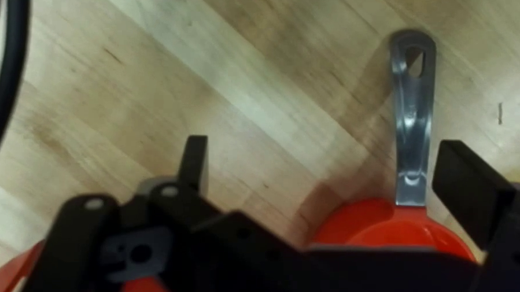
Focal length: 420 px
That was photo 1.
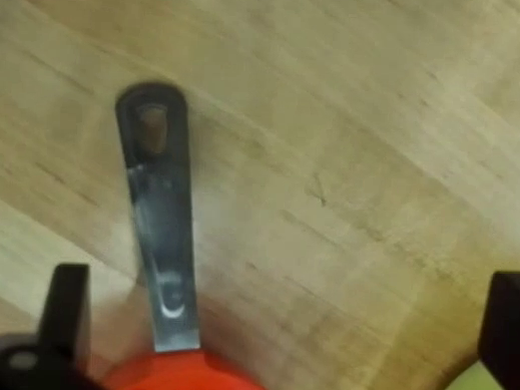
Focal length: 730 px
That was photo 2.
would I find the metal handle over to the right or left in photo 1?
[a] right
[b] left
[a] right
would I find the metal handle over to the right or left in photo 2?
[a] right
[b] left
[b] left
